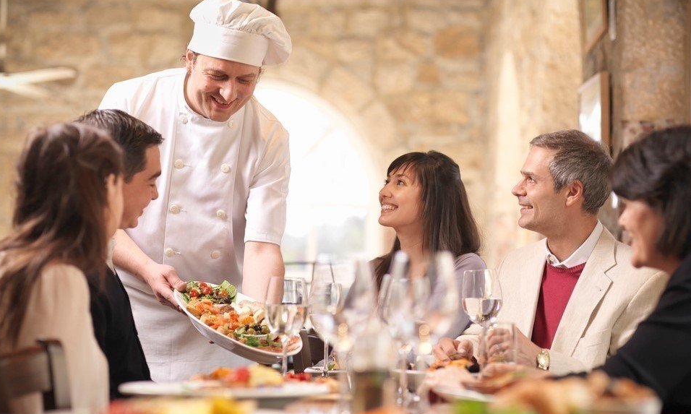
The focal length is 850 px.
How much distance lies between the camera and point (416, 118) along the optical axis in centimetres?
725

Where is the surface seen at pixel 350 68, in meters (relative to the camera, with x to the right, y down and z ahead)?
(0.04, -1.18, 7.23)

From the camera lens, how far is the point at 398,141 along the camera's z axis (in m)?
7.21

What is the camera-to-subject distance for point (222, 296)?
2.57 metres

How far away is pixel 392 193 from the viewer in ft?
11.1

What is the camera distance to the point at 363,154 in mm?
7317

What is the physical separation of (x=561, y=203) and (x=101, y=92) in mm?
5308

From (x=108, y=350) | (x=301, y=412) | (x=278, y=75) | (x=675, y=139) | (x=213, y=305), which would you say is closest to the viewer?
(x=301, y=412)

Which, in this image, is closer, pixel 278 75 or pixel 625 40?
pixel 625 40

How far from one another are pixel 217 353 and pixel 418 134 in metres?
4.62

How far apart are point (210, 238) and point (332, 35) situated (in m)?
4.61

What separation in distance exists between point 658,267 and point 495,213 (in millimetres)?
4995

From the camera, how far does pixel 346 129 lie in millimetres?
7354

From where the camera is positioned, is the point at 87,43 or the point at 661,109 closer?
the point at 661,109

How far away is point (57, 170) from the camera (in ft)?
5.18

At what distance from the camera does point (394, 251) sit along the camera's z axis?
136 inches

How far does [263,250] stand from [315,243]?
509 cm

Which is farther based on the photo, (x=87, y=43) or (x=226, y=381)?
(x=87, y=43)

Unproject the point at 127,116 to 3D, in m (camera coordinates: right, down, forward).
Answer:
(-0.58, -0.24, 2.28)

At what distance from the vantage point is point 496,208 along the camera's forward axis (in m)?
6.59

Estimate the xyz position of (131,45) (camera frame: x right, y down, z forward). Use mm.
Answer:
(-1805, -1364, 7158)

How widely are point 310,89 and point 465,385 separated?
5769mm

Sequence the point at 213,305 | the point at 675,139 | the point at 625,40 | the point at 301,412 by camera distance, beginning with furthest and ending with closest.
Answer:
the point at 625,40 > the point at 213,305 > the point at 675,139 > the point at 301,412
